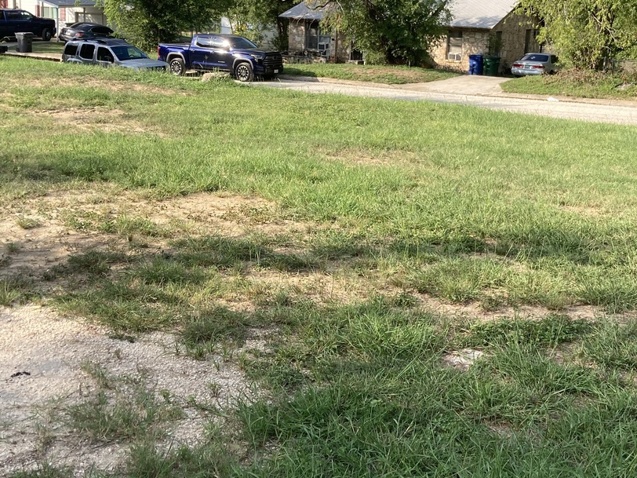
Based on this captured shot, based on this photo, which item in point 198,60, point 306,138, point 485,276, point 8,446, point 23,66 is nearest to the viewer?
point 8,446

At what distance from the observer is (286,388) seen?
3.96 metres

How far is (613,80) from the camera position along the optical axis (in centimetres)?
3257

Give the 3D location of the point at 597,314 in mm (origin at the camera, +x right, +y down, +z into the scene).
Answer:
(1862, 497, 5090)

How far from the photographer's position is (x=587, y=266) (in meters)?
6.05

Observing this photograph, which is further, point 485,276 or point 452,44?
point 452,44

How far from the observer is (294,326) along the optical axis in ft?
15.7

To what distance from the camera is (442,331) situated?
4.69 meters

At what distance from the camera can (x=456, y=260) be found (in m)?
6.05

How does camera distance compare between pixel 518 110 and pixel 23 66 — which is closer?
pixel 23 66

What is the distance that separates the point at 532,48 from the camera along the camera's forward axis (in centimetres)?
5033

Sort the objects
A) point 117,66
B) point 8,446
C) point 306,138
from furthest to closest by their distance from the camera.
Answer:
point 117,66 > point 306,138 > point 8,446

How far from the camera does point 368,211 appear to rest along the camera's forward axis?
758 centimetres

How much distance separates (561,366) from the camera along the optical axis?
166 inches

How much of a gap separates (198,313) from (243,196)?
134 inches

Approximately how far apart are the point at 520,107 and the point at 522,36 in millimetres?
25068

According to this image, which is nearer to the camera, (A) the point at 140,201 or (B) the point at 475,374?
(B) the point at 475,374

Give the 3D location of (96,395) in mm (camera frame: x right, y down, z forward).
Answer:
(-1129, 791, 3870)

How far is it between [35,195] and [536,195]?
5.51 metres

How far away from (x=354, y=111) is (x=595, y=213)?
8831 mm

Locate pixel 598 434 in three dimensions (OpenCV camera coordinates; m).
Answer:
(1.27, 0.88, 3.50)

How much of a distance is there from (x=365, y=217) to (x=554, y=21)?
102ft

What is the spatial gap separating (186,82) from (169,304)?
15173mm
